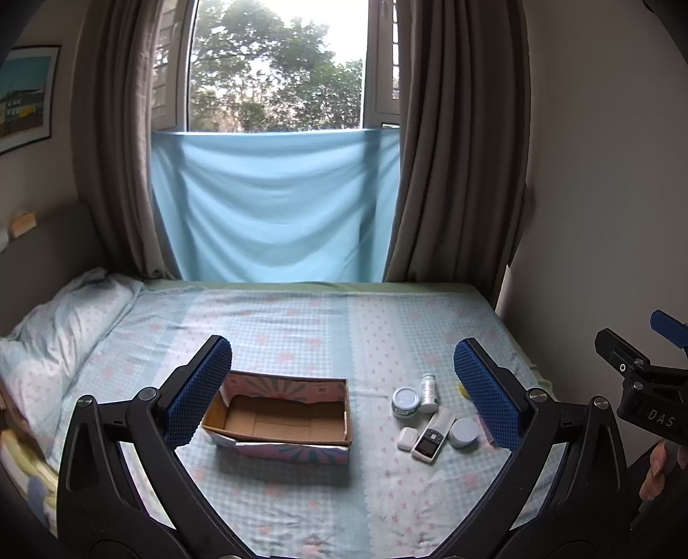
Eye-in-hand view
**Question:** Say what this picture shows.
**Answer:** A gripper's view of a bedroom, with an open cardboard box and several small items lying on a bed in front of a window.

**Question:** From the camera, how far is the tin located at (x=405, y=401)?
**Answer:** About 57.0 cm

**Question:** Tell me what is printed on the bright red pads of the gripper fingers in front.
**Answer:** The pads are blue, with no visible print.

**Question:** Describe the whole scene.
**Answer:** A bed with a pale blue and white patterned cover stands beneath a window with dark curtains and a light blue cloth hung across its lower part. An open, empty cardboard box sits on the bed, with a group of small containers and a white handheld device to its right. Black gripper fingers with blue textured pads reach in from the bottom of the view.

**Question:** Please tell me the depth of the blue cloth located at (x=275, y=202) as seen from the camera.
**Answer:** About 114.8 cm

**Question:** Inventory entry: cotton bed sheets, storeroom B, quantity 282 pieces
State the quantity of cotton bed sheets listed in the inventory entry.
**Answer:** The entry lists 282 pieces.

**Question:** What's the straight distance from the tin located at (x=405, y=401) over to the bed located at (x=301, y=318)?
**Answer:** About 45.7 cm

